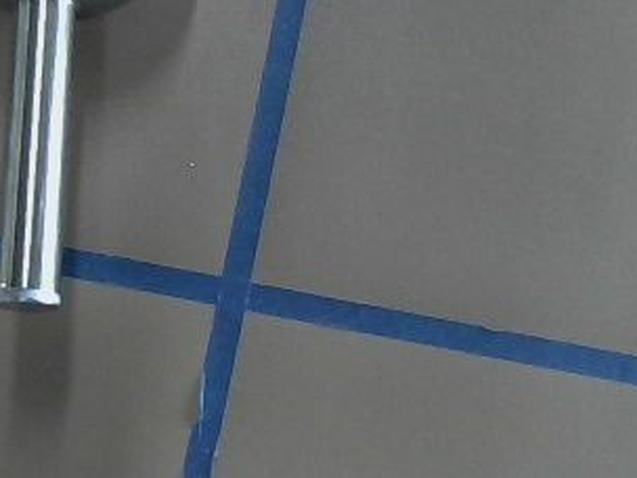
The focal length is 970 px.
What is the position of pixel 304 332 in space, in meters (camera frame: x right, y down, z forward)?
(-0.005, 0.032, 0.328)

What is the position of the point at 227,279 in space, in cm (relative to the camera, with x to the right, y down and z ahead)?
(-3.1, 1.4, 32.8)

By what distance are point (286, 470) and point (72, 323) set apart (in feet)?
0.29

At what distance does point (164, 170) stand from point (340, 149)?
0.06 meters

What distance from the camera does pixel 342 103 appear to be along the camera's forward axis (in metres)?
0.34

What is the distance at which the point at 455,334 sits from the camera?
0.33 meters

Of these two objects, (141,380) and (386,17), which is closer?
(141,380)

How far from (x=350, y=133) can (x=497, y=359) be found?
93 millimetres

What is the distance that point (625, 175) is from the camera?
13.54 inches

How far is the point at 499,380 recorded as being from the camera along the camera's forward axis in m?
0.33

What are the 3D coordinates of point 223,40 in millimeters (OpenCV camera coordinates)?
(-33, -68, 338)

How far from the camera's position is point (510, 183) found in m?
0.34

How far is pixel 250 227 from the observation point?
331 millimetres

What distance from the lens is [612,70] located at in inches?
13.71

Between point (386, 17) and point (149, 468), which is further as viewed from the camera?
point (386, 17)

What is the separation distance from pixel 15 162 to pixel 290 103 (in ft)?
0.33

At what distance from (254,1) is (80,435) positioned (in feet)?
0.53

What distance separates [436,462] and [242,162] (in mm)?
122

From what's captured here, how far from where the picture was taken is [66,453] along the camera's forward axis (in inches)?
12.45

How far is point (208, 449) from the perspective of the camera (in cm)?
32.0

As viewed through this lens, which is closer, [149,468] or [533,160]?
[149,468]
